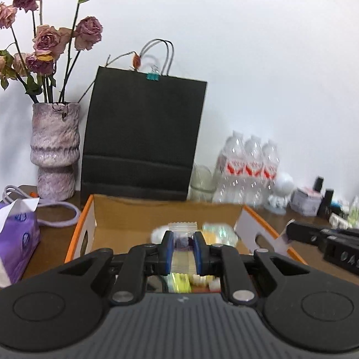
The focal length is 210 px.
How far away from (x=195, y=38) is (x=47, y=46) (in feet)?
1.27

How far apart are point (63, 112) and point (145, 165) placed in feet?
0.73

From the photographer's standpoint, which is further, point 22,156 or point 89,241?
point 22,156

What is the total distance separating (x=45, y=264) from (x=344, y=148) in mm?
1061

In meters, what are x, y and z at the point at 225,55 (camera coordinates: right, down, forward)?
(0.128, -0.358, 0.505)

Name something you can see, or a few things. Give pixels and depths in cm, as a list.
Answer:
- open cardboard box (90, 218): 33.7 cm

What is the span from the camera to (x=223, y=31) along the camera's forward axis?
1.566 ft

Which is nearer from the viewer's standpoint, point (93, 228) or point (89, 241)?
point (89, 241)

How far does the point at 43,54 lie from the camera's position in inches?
10.10

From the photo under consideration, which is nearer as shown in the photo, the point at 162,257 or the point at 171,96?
the point at 162,257

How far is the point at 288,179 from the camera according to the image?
59.8 centimetres

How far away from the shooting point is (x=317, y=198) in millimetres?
639

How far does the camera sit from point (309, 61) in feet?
1.78

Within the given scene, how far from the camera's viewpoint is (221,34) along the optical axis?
0.48 metres

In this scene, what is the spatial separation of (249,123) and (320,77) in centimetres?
37.4

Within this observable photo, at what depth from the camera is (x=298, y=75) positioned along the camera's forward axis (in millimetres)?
554

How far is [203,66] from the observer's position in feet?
1.67

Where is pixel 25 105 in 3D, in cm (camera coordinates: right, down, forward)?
(-45.5, -21.9, 45.3)
